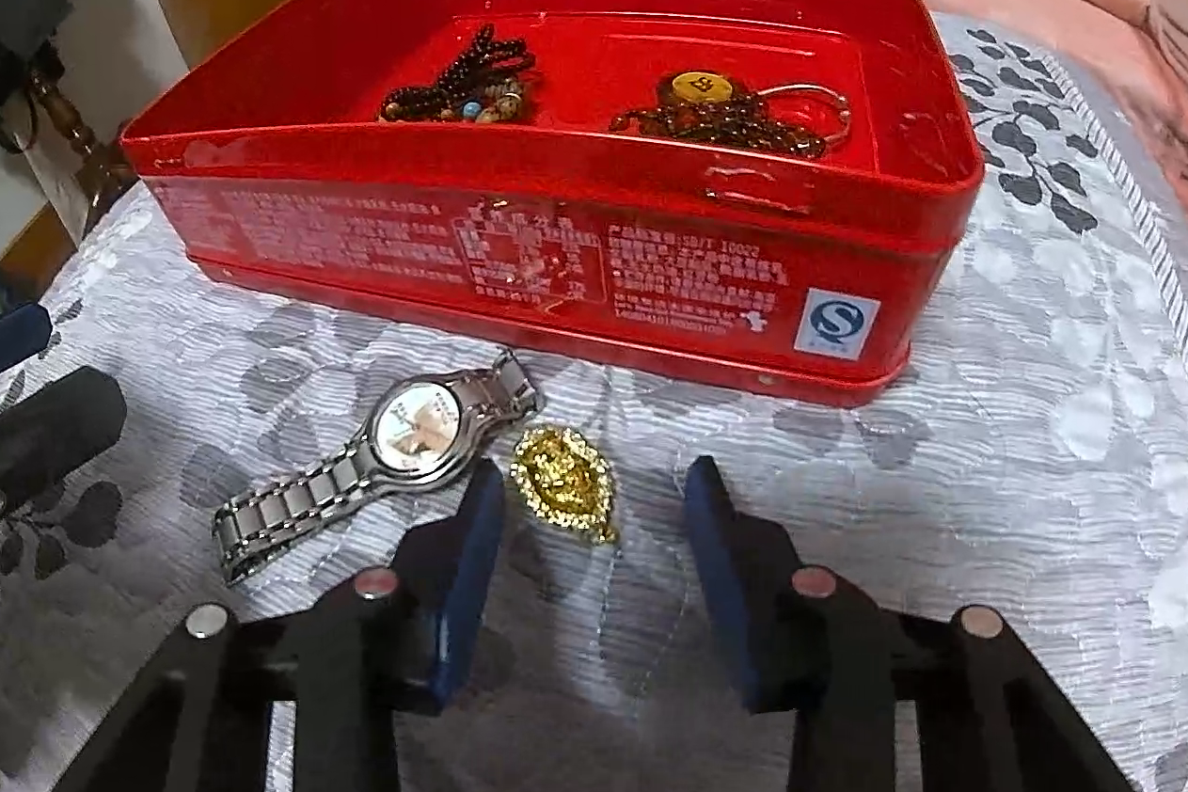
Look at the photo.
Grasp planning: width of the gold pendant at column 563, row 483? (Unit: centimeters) Something like 2.5 centimeters.
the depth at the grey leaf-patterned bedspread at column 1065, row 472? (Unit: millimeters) 109 millimeters or so.
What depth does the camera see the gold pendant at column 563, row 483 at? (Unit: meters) 0.123 meters.
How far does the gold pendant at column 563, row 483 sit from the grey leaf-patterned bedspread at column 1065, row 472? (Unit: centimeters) That's roughly 12.8 centimeters.
